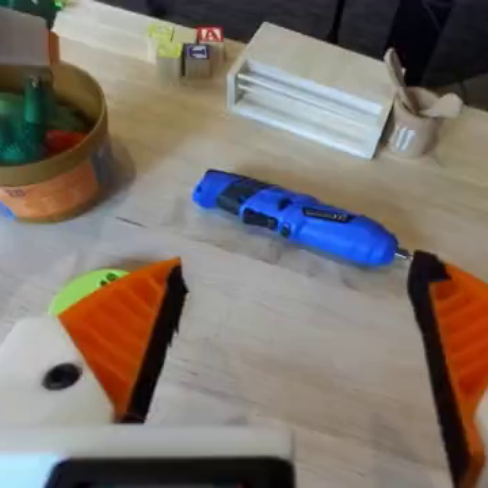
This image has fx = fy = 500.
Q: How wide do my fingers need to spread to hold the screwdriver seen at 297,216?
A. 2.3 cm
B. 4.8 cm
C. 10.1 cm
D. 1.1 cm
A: B. 4.8 cm
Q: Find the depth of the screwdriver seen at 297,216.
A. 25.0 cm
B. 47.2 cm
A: B. 47.2 cm
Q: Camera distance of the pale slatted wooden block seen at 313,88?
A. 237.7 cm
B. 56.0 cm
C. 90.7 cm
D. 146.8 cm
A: B. 56.0 cm
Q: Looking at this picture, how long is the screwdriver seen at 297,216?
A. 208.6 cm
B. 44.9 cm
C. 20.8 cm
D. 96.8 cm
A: C. 20.8 cm
